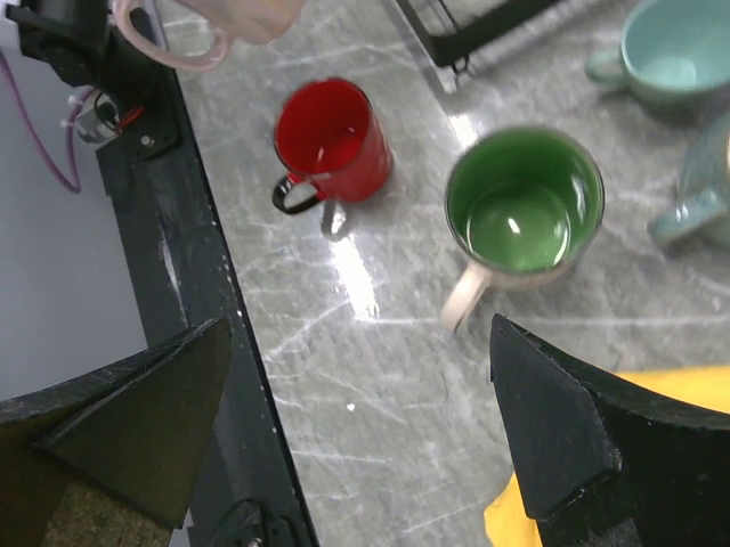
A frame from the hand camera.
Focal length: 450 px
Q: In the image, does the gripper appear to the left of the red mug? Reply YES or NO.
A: NO
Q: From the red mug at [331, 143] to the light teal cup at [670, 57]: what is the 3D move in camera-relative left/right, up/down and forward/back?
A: 29.3 cm to the right, 5.5 cm up, 6.7 cm back
